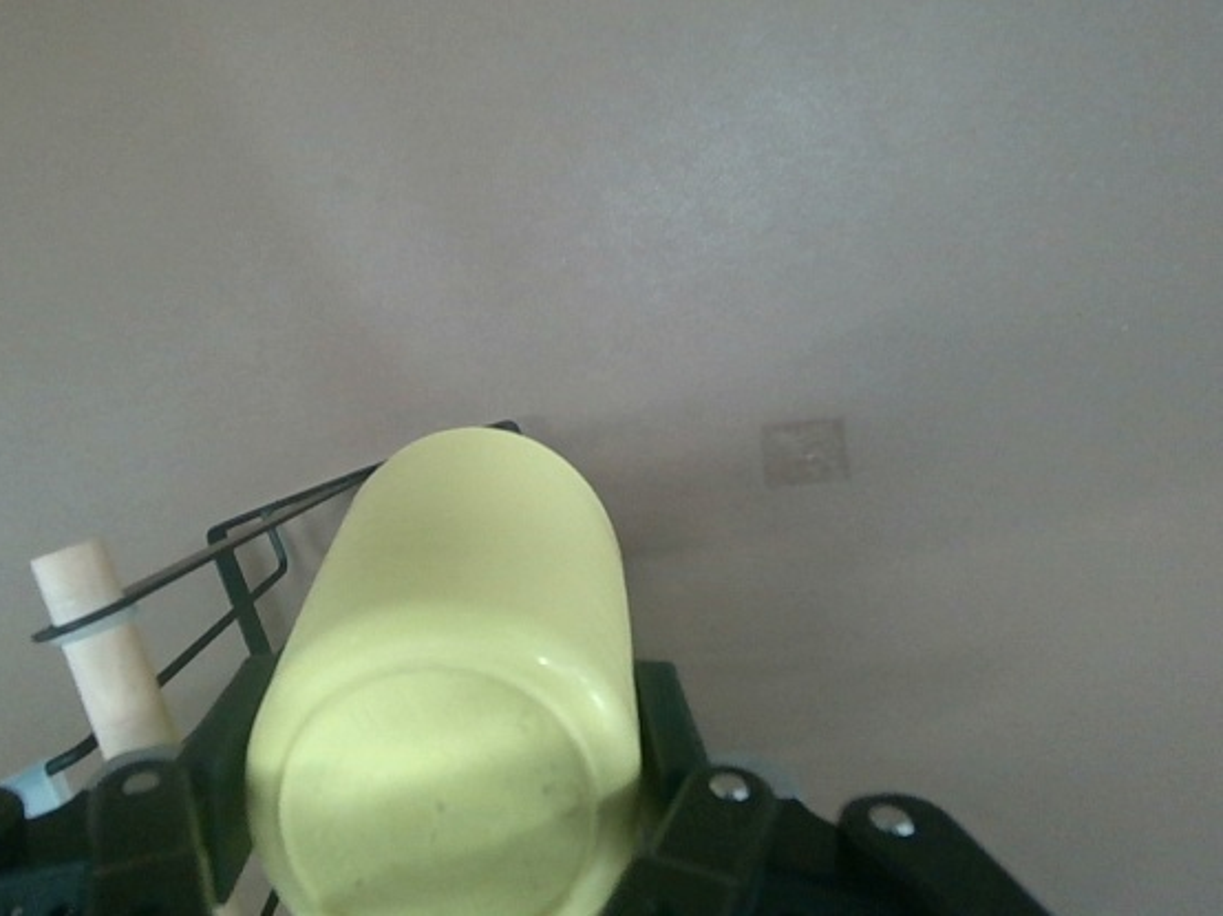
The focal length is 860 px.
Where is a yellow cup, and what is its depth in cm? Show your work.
Position in the image: (444, 749)
Opposite edges: (277, 672), (630, 672)
Apparent size = 630 − 277 = 353 px
Real size ≈ 5.2 cm
Distance from the camera = focal length × real size / apparent size = 860 × 5.2 / 353 = 12.7 cm
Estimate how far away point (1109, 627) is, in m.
0.300
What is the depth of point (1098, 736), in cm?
30.3
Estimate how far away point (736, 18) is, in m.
0.305
